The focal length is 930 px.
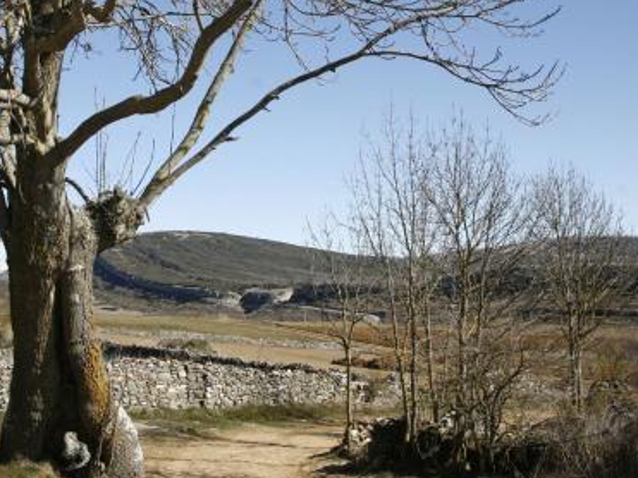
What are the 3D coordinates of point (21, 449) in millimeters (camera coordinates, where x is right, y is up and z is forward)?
(-3407, -2406, 10573)

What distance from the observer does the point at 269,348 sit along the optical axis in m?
55.7

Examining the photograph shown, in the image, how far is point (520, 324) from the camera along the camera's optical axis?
17.0 m

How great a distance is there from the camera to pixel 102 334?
168ft

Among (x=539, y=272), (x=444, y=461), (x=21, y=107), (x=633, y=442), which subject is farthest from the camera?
(x=539, y=272)

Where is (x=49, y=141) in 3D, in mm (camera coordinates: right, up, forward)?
(-3068, 1101, 10337)

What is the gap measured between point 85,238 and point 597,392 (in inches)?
548

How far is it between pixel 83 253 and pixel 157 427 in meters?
12.9

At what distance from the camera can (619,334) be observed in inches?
1675

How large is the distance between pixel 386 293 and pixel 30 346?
12611 millimetres

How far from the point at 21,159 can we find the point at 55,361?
93.8 inches

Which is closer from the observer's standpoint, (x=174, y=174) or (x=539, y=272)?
(x=174, y=174)

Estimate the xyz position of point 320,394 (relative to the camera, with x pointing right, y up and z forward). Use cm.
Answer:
(2, -549, 3337)

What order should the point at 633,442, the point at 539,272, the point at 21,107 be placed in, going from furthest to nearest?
the point at 539,272, the point at 633,442, the point at 21,107

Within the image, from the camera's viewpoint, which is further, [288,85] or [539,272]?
[539,272]

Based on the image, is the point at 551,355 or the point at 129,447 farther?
the point at 551,355

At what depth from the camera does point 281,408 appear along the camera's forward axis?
30856mm

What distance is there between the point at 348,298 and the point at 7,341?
20835 mm

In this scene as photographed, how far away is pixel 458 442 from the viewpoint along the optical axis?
16.1m

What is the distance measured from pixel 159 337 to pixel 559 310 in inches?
1307

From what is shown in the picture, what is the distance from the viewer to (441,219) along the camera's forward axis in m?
18.3

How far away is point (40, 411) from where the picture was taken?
419 inches

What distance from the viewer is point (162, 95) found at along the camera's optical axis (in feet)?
30.3
